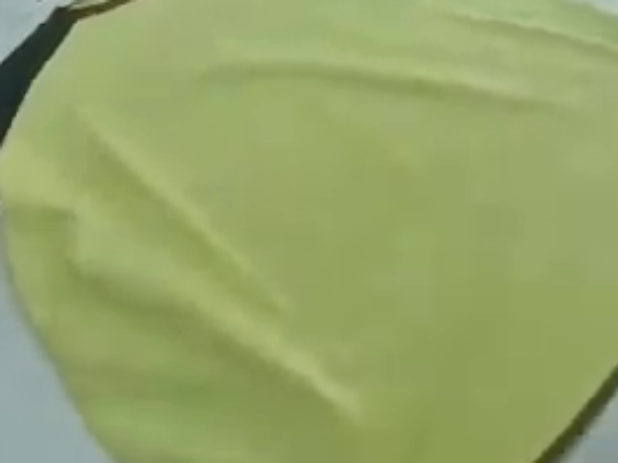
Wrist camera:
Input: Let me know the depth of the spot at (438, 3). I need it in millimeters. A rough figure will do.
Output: 274 mm
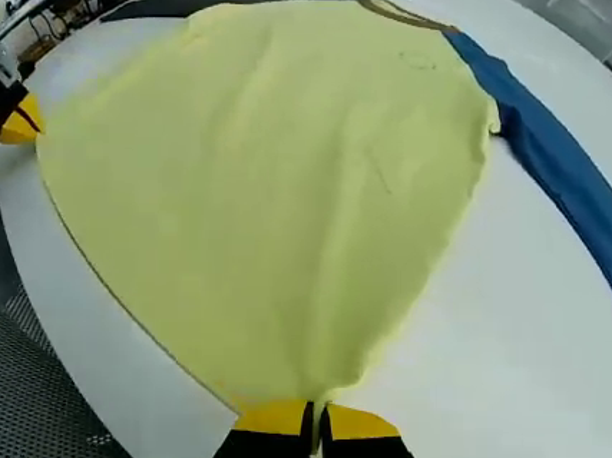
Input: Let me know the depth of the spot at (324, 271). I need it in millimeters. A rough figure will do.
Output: 138 mm
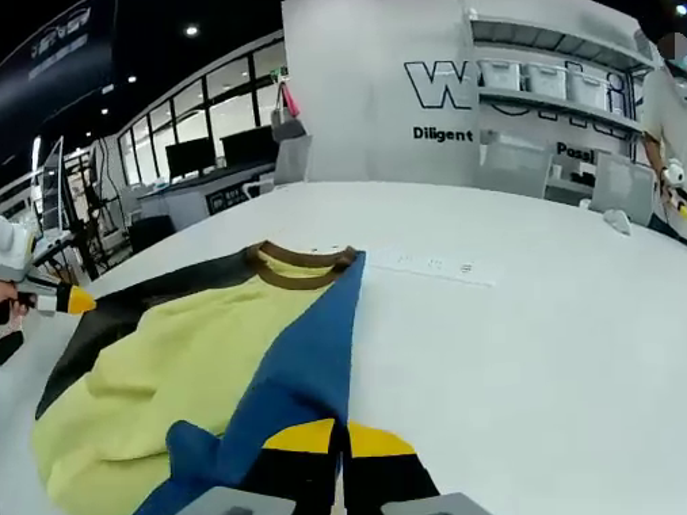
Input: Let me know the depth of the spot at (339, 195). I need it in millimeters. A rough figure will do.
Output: 809 mm
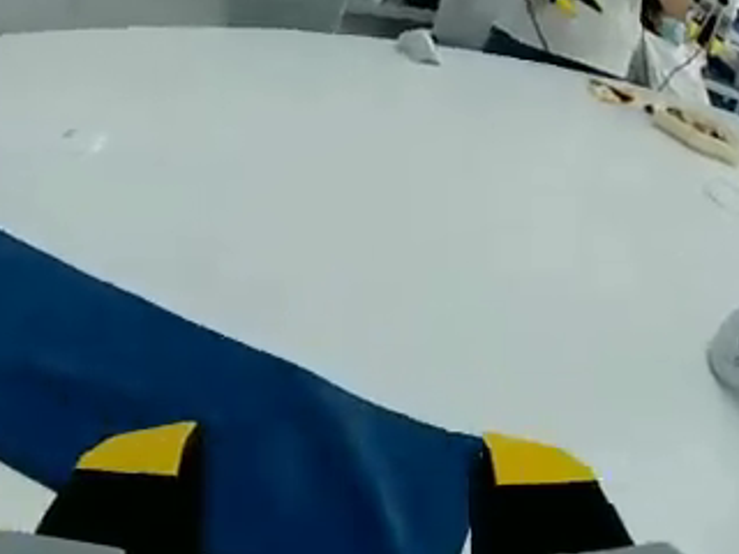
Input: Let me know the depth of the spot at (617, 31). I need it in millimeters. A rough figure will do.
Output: 920 mm
